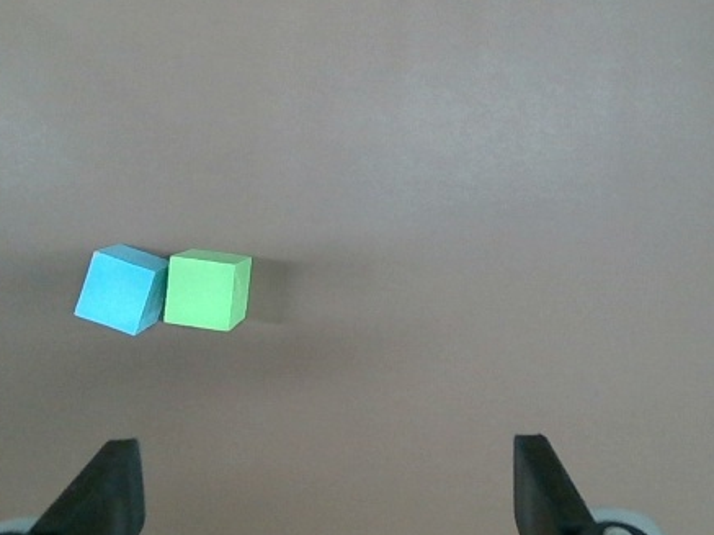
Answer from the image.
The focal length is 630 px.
Is the blue block at (123, 295) left or right of the gripper, and by how much?
Answer: 0.206 m to the left.
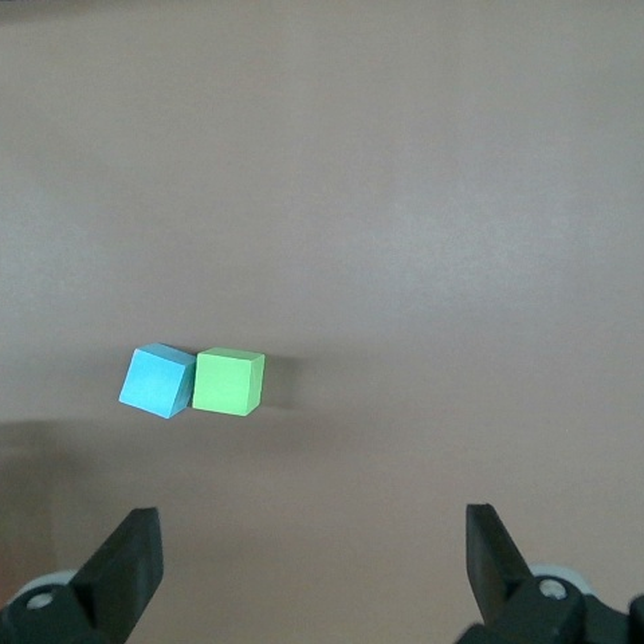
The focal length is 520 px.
Is the green block at (228, 379) left or right of the gripper, and by how much?
Answer: 0.113 m to the left.
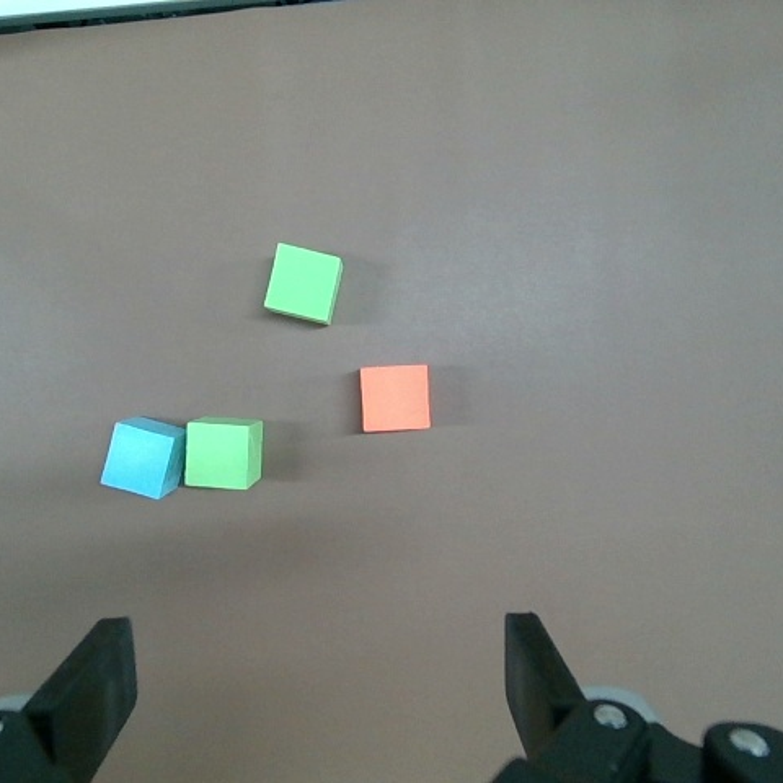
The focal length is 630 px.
Is the green cube at (222, 447) left or right of the gripper, and by how much?
Answer: 0.116 m to the left.
